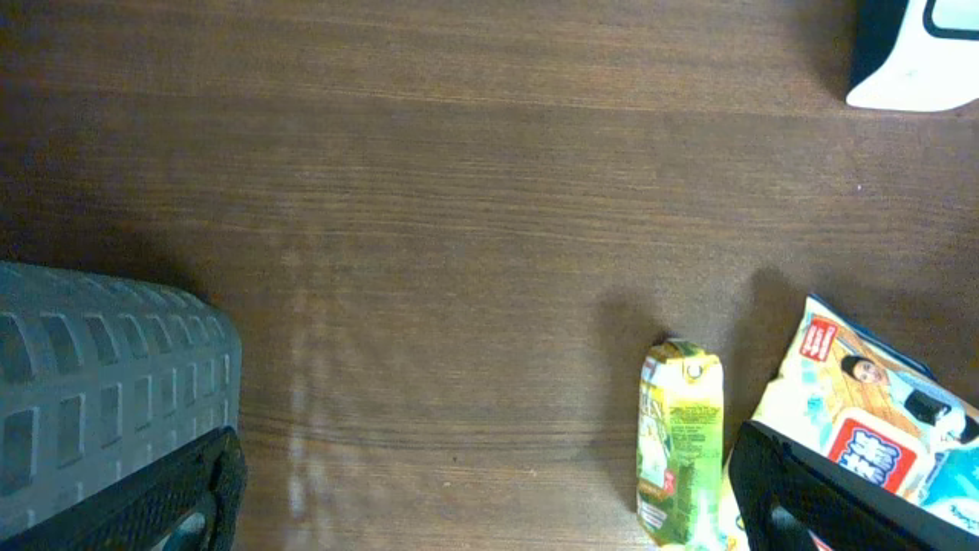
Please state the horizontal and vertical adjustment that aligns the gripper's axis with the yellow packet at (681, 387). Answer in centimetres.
Right: 12.8 centimetres, down: 14.2 centimetres.
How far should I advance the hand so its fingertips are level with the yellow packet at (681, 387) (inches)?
Approximately 7.7 inches.
